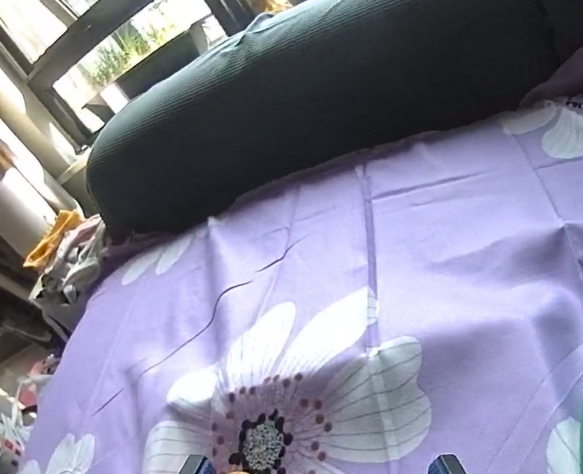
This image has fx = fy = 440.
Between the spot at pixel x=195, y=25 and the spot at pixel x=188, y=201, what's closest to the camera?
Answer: spot at pixel x=188, y=201
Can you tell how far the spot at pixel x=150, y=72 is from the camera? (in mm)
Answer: 1296
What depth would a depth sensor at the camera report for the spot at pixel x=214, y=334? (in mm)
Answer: 408
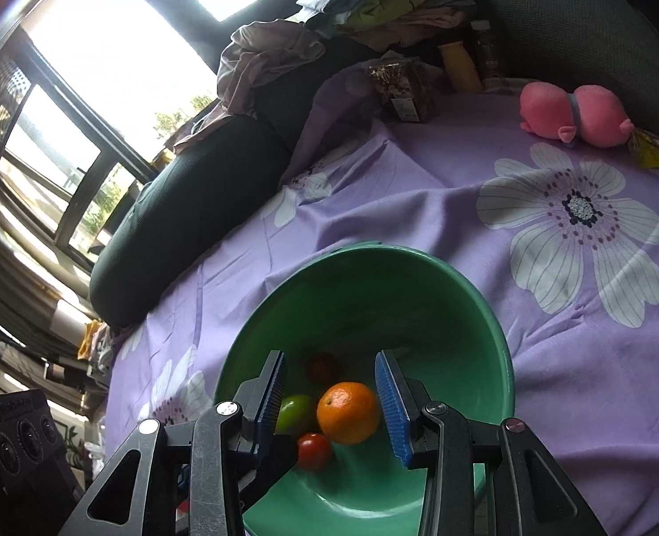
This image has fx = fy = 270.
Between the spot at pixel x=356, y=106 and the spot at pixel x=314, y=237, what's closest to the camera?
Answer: spot at pixel x=314, y=237
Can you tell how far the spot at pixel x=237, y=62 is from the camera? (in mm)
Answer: 420
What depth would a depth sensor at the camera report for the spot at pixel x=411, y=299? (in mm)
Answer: 186
